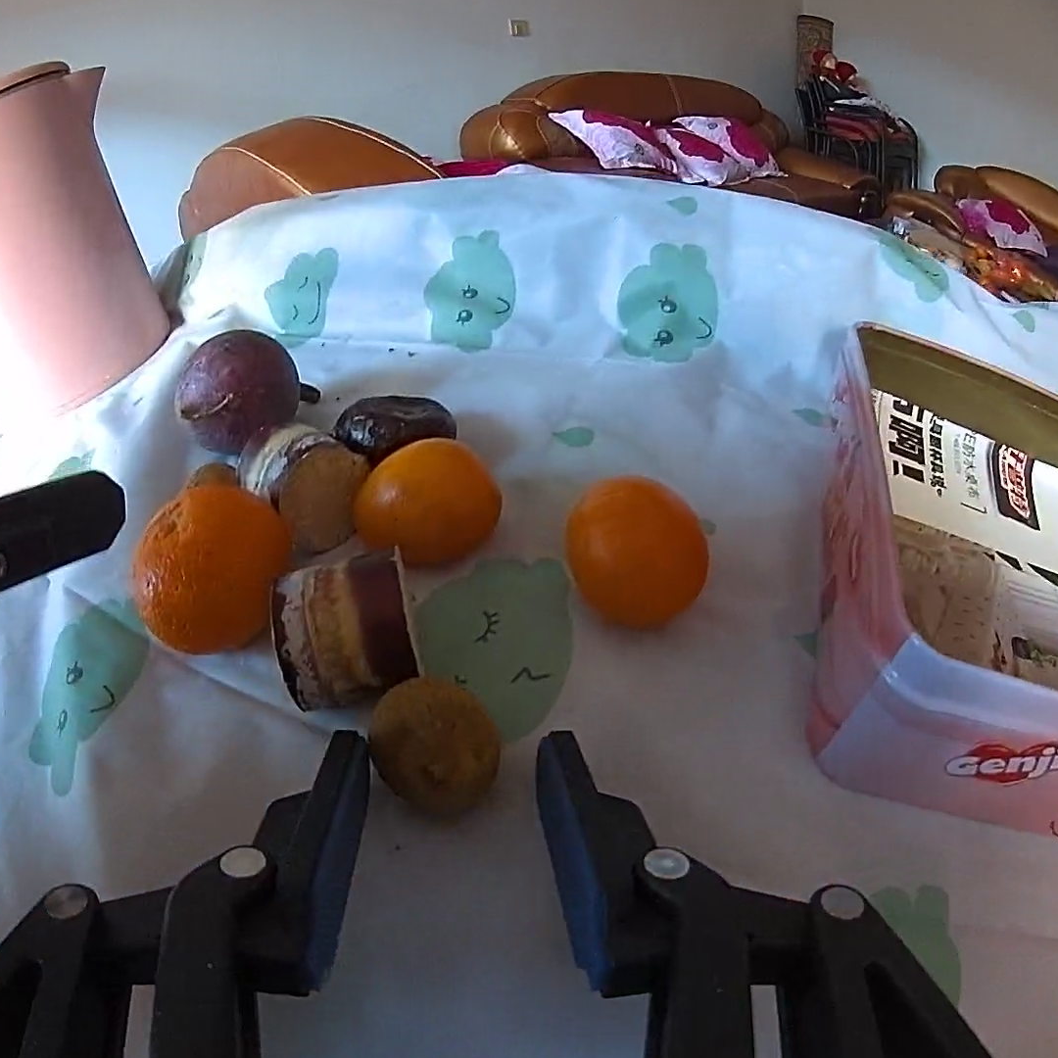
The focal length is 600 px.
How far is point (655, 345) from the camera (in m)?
0.228
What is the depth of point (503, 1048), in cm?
8.9
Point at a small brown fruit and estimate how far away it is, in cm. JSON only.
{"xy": [435, 747], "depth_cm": 11.0}
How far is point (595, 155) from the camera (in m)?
1.807
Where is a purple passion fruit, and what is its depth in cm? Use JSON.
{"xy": [236, 387], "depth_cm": 19.3}
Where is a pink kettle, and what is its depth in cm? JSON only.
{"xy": [21, 243], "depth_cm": 22.7}
